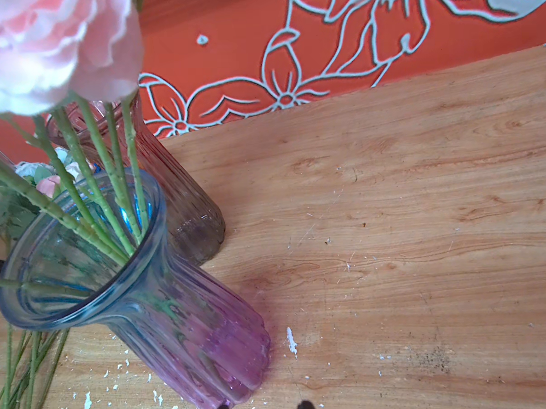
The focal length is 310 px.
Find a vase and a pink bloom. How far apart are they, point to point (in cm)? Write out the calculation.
Vase: pixel (189, 327), depth ≈ 21.7 cm
Pink bloom: pixel (28, 40), depth ≈ 7.7 cm
Difference across the image ≈ 10.4 cm
Depth difference = 21.7 − 7.7 = 14.0 cm
Straight-line distance = √(difference across the image² + depth difference²) = √(10.4² + 14.0²) = 17.4 cm
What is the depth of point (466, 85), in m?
0.460
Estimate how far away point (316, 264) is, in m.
0.371
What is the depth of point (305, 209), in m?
0.423
